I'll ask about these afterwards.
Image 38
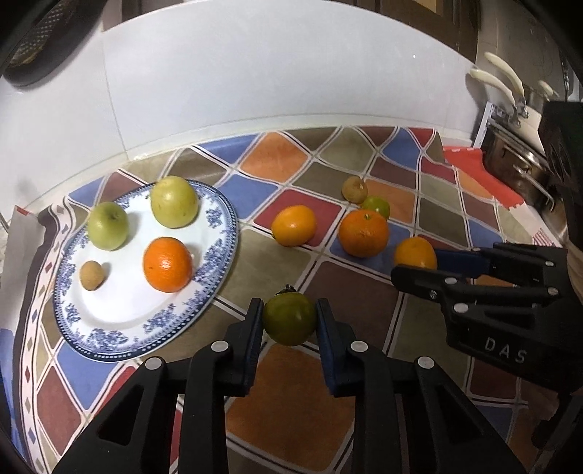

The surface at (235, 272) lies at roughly 171 mm from the camera.
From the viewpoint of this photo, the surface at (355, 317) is 147 mm away.
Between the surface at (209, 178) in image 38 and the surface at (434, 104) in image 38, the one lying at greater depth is the surface at (434, 104) in image 38.
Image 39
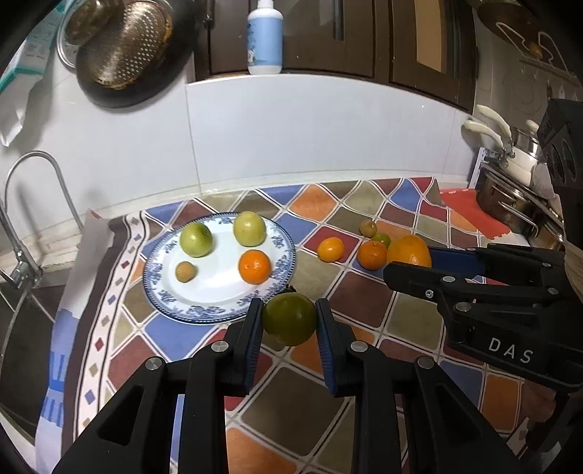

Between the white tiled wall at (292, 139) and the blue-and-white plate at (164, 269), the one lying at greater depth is the white tiled wall.
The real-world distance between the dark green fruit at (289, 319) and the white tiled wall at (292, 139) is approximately 346 mm.
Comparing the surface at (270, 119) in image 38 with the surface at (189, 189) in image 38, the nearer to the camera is the surface at (189, 189) in image 38.
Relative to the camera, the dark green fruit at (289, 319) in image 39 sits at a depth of 99 mm.
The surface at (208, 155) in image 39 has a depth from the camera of 347 mm.
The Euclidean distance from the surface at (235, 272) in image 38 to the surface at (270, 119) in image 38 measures 220 mm.
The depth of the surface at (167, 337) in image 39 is 209 mm.
